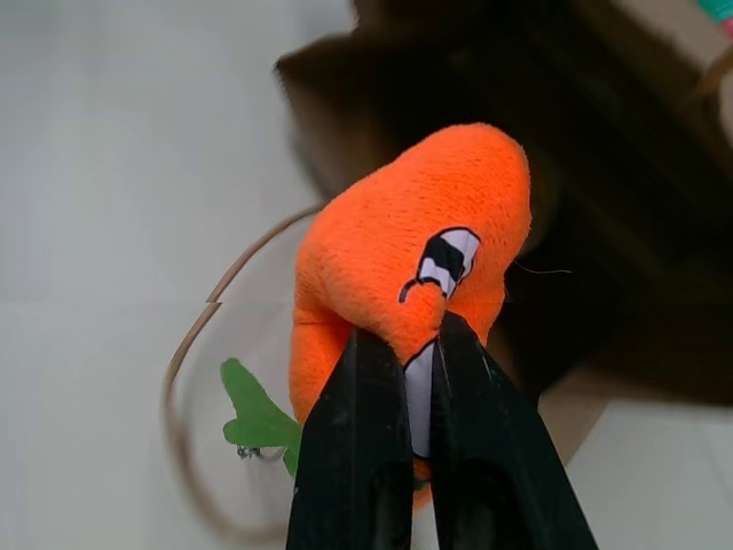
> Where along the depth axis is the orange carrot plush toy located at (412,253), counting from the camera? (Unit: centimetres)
I'd say 8.4 centimetres.
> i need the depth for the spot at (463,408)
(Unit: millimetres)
The camera is 66 millimetres from the spot at (463,408).
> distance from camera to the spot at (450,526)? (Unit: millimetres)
I'd estimate 64 millimetres.
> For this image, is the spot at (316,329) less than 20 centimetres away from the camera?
yes
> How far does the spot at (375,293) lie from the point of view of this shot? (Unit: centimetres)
Depth: 8.0 centimetres.
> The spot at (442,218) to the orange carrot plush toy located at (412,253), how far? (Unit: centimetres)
approx 1.1 centimetres
